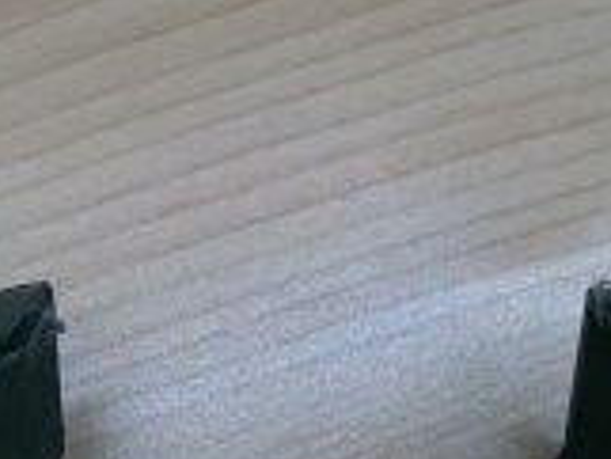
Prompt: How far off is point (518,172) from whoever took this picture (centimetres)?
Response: about 13.9 centimeters

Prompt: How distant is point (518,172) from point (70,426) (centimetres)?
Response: about 8.2 centimeters

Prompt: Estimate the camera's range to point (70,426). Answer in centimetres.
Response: about 10.9 centimeters

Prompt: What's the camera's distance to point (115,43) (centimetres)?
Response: about 14.6 centimeters

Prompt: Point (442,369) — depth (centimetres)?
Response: about 11.9 centimeters

